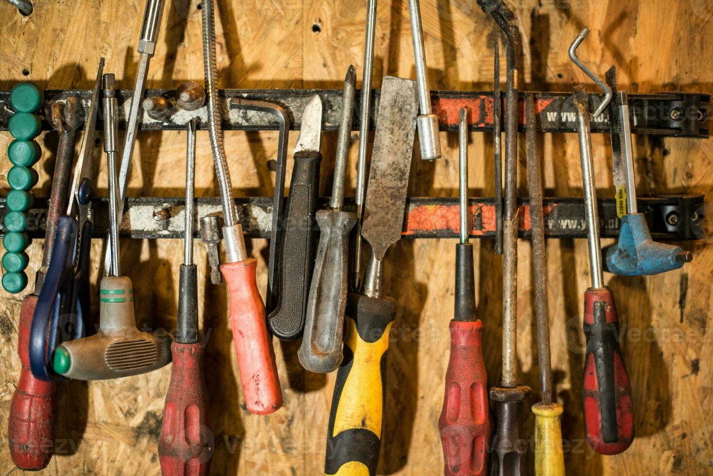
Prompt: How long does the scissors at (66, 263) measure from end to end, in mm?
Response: 201

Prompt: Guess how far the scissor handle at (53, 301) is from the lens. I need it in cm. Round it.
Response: 43

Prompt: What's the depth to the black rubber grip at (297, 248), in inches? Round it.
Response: 18

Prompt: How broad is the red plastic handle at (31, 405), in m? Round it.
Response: 0.03

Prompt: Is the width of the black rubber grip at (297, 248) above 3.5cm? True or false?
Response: false

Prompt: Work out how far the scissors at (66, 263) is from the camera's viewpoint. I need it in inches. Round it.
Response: 17

